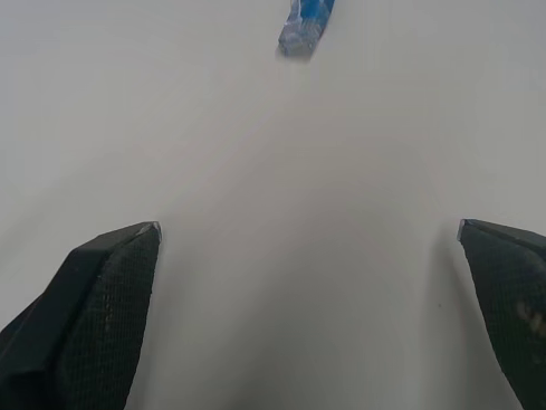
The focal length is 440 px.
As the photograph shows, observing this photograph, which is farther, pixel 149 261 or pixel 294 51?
pixel 294 51

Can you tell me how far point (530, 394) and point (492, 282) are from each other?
21mm

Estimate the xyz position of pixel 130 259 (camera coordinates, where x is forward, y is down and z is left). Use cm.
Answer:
(8.4, 1.0, 2.7)

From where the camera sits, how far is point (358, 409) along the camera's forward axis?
0.319 ft

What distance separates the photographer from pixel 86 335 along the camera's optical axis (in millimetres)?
65

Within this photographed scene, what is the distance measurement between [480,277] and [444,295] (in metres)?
0.019

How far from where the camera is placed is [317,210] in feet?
0.396

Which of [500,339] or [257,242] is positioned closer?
[500,339]

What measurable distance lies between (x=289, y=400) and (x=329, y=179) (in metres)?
0.059

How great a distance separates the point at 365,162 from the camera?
0.129m

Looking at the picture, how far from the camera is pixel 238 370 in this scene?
0.327ft

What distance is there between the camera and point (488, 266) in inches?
3.49

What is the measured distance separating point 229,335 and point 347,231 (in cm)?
4.1

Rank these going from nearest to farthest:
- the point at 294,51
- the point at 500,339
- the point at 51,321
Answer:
1. the point at 51,321
2. the point at 500,339
3. the point at 294,51

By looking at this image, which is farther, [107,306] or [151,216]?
[151,216]

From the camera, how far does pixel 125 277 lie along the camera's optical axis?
0.266 feet

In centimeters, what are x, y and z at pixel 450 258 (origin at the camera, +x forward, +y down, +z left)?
(11.6, 1.4, -4.7)

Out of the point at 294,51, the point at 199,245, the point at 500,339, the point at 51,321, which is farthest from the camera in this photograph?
the point at 294,51

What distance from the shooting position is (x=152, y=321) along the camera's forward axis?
0.103 metres

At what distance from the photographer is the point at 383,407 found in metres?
0.098

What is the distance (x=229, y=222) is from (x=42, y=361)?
0.211ft

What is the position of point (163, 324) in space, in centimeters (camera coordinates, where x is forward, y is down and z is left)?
(10.3, 2.8, 2.6)

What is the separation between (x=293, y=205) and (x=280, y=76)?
0.160 feet
